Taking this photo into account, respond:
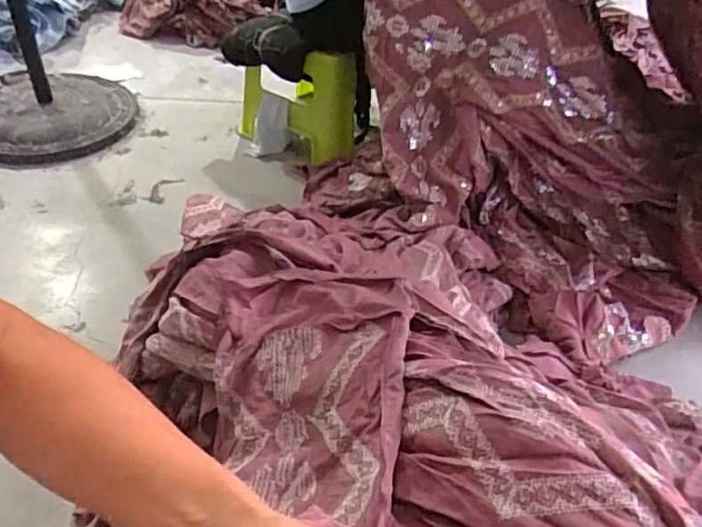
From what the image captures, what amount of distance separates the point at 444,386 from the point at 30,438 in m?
0.325

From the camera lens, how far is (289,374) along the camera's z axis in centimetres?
61.1

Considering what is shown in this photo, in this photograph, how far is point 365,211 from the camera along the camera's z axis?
115.7 centimetres

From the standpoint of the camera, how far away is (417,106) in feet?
3.575

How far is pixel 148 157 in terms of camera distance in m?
1.344

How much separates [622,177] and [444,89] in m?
0.372

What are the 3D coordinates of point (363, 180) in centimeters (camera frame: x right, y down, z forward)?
(2.5, -16.8, 118.8)

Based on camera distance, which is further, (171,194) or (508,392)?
(171,194)

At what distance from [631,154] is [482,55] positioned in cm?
33.3

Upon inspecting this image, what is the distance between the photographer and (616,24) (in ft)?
5.904

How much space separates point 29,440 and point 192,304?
0.415 meters

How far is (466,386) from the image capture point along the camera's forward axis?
50.9cm

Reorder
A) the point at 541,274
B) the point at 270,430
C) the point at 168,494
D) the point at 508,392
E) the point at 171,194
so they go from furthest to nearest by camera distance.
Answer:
the point at 171,194 → the point at 541,274 → the point at 270,430 → the point at 508,392 → the point at 168,494

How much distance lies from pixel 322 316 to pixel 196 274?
20.4 centimetres

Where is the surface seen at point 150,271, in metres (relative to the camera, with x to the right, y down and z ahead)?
(-0.324, 0.013, 0.952)

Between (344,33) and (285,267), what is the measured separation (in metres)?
0.606

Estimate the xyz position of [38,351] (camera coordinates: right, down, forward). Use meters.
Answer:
(-0.174, 0.049, 0.328)

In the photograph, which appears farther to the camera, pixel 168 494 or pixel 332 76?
pixel 332 76

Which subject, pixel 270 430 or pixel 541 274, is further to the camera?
pixel 541 274

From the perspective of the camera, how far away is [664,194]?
43.61 inches

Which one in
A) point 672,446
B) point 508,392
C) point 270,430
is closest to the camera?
point 508,392

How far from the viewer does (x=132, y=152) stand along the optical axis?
134.7 cm

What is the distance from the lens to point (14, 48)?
5.086 feet
